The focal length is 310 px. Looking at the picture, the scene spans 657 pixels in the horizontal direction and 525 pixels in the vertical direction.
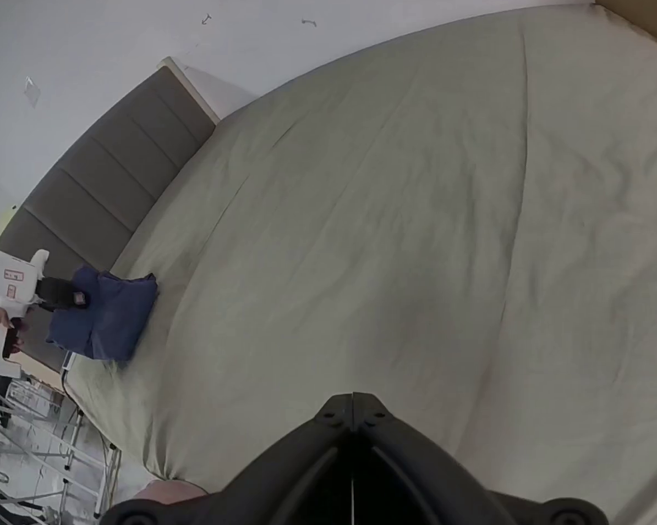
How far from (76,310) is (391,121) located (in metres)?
0.597

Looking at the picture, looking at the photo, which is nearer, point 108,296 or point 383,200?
point 383,200

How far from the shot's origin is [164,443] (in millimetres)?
299

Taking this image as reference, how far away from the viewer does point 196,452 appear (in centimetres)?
27.1

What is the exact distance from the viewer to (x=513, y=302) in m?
0.211

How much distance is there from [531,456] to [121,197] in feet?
3.660

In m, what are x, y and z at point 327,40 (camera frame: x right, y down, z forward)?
(-0.017, -0.753, 0.892)

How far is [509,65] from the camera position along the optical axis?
412mm

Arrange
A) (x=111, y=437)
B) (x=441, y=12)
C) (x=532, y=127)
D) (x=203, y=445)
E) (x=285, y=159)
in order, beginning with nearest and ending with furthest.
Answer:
1. (x=203, y=445)
2. (x=532, y=127)
3. (x=111, y=437)
4. (x=285, y=159)
5. (x=441, y=12)

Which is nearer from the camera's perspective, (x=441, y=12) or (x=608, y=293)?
(x=608, y=293)

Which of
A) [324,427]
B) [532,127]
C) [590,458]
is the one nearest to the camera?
[324,427]

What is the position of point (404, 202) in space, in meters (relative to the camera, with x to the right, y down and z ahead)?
(0.083, -0.067, 0.332)

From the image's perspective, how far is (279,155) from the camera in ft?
1.921

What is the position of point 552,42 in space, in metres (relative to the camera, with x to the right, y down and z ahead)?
(0.431, -0.442, 0.404)

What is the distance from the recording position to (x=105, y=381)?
447 mm

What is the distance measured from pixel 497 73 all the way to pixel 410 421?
1.743ft

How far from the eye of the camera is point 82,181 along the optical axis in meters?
0.738

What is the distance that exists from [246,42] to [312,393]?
118.8 cm

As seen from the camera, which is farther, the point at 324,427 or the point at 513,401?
the point at 513,401

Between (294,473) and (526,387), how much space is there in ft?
0.594

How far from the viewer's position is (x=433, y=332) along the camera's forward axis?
229 mm

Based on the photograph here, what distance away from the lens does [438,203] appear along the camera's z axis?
1.004ft

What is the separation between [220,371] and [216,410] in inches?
1.76
